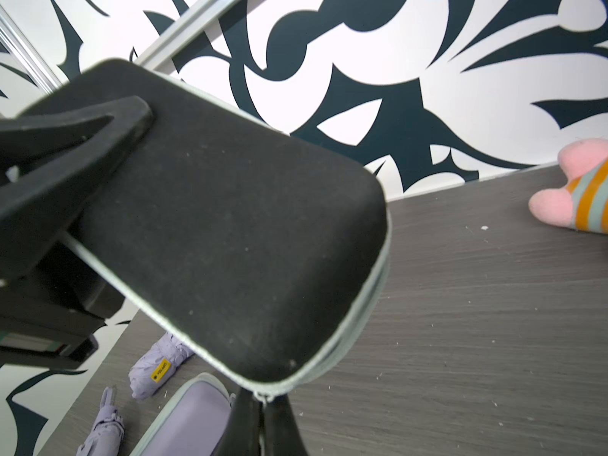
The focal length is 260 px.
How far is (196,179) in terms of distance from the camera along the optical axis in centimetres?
9.0

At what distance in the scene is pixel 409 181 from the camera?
1.718 ft

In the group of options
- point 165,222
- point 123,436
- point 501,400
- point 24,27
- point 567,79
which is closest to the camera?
point 165,222

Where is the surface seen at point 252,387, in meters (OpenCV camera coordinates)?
(-0.013, 0.036, 0.060)

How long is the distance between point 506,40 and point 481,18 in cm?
4.5

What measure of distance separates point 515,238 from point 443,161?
7.09 inches

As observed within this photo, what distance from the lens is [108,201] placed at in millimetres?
83

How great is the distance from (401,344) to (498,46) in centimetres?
40.1

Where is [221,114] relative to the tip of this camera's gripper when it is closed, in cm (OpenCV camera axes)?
(-2.4, -9.7, 1.2)

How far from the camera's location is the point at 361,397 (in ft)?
0.943

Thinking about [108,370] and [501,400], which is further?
[108,370]

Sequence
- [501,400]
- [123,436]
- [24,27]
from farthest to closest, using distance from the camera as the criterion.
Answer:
[24,27]
[123,436]
[501,400]

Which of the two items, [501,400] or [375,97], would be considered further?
[375,97]

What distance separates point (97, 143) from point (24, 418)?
2.240ft

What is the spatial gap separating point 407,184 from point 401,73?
0.184 metres

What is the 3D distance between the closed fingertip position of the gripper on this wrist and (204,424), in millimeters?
239

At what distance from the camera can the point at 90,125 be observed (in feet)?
0.302

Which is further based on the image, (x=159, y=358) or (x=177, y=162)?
(x=159, y=358)

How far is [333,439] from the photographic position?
0.267 metres

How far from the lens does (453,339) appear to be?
301mm

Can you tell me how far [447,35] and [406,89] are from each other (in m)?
0.075

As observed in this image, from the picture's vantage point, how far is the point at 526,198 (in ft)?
1.331

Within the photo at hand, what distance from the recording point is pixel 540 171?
432mm

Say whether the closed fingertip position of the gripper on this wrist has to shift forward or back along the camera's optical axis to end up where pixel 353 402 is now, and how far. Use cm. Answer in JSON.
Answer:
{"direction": "forward", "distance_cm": 19.1}

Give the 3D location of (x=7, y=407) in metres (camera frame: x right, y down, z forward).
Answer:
(-0.556, 0.315, 0.405)

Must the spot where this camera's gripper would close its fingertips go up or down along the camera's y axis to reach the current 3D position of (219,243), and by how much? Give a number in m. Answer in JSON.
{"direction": "up", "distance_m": 0.047}

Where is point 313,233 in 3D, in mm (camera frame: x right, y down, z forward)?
(2, 2, 78)
